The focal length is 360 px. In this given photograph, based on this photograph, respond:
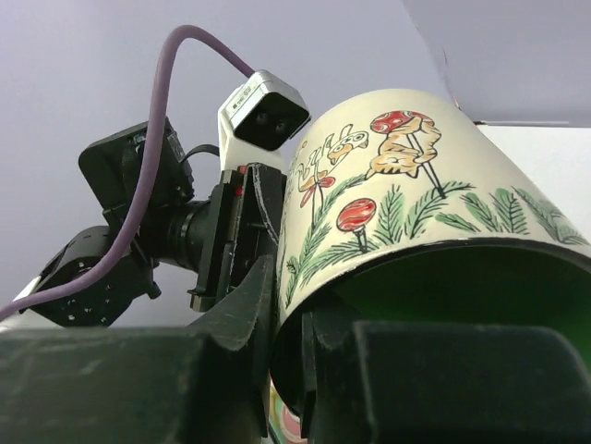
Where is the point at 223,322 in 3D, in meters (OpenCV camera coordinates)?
(-0.016, 0.023, 0.081)

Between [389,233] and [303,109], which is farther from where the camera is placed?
[303,109]

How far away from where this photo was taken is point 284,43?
610mm

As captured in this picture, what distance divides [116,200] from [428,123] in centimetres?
22.7

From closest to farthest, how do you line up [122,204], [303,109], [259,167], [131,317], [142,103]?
[259,167] → [303,109] → [122,204] → [142,103] → [131,317]

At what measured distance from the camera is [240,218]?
218mm

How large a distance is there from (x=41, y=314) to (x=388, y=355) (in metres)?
0.30

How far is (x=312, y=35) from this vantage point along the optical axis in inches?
24.65

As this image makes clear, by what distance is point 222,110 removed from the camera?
249 millimetres

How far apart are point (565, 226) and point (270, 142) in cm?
18.9

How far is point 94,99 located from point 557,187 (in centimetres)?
70.5

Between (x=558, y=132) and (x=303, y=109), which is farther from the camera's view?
(x=558, y=132)

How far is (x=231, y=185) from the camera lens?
0.23 m

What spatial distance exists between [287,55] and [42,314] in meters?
0.53

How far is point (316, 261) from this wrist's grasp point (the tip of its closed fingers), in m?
0.05

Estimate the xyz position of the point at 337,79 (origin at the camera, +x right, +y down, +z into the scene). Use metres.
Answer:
(0.081, -0.260, 0.667)

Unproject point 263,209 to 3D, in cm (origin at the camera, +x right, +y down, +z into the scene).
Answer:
(-1.7, -0.7, 21.1)

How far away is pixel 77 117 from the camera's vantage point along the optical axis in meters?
0.51

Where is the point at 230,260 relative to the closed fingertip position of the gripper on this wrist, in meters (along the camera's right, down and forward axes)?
(-0.035, 0.005, 0.068)

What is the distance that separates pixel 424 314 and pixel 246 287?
0.304 ft

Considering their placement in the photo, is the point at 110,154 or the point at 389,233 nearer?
the point at 389,233

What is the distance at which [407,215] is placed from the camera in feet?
0.30

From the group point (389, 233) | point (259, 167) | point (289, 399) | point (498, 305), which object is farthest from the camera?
point (259, 167)

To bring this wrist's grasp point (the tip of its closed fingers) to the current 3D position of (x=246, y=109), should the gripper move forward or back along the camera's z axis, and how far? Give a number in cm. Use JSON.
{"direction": "forward", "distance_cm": 8.2}

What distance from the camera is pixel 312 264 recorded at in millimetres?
98

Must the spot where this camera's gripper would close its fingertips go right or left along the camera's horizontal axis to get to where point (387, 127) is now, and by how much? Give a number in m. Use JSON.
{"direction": "right", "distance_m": 0.035}

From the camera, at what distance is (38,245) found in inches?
21.16
